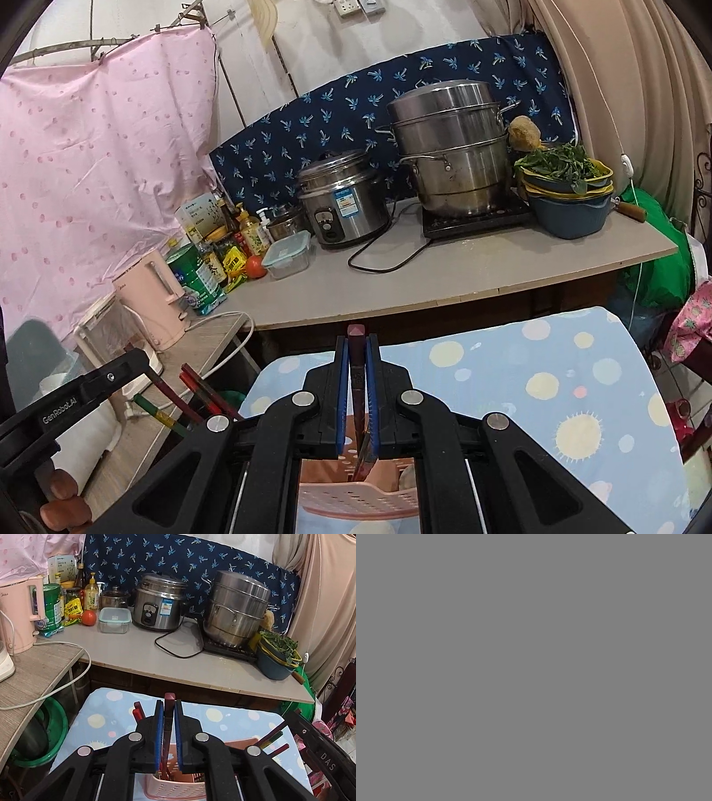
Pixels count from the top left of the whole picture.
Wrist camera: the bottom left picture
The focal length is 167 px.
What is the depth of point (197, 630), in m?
0.95
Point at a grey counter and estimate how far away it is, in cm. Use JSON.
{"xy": [125, 645], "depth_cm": 64.8}
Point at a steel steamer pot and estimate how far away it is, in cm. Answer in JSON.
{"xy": [237, 607], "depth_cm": 62.0}
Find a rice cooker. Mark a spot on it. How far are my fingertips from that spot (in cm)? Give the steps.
Where the fingertips would meet: at (168, 704), depth ~ 13.1 cm
Rice cooker: at (158, 601), depth ~ 70.8 cm
Forward = object depth - fingertip depth = 70.8 - 13.1 = 57.7 cm
Right of the fingertips ~ -4.3 cm
Down from the fingertips ~ -29.5 cm
Total distance = sqrt(forward**2 + right**2 + down**2) = sqrt(57.7**2 + (-4.3)**2 + (-29.5)**2) = 64.9 cm
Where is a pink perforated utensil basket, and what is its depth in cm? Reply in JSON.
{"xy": [176, 787], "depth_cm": 19.0}
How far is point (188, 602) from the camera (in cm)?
101.4
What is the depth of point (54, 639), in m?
0.57
